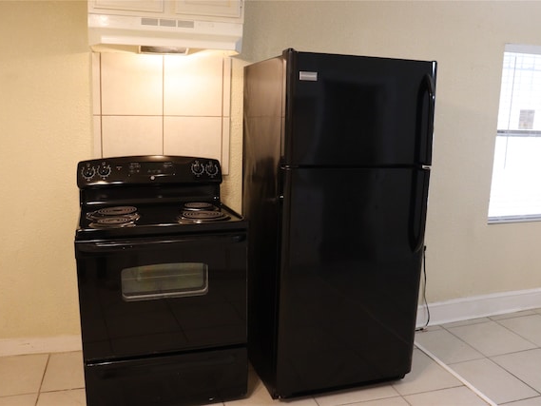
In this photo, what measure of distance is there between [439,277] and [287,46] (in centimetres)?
170

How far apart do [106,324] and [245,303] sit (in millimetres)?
561

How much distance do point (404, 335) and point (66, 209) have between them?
1.73m

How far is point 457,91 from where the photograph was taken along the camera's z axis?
2.90 meters

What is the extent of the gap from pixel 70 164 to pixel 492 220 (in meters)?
2.55

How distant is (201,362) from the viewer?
2.05 m

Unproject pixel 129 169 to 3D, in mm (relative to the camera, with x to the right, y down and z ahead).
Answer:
(-662, -157, 2289)

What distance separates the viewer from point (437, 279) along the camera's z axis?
10.1 ft

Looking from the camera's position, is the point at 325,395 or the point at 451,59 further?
the point at 451,59

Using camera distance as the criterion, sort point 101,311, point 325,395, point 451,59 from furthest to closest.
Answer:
point 451,59 → point 325,395 → point 101,311

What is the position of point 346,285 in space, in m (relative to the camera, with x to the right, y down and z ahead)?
(0.33, 0.36, 2.15)

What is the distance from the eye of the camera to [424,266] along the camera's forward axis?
3.01 meters

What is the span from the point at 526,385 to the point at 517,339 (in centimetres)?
55

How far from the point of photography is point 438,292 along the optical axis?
10.2 ft

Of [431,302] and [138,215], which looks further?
[431,302]

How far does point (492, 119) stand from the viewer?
3.01 meters

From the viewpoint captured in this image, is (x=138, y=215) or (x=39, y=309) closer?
(x=138, y=215)

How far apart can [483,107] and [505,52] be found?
0.37m

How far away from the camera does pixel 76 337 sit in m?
2.51

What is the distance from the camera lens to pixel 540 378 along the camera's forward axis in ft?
8.11

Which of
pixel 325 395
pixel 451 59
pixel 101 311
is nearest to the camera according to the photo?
pixel 101 311

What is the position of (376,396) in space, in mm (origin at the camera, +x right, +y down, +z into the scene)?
(485, 892, 2257)

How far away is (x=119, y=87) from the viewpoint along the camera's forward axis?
2.32 m
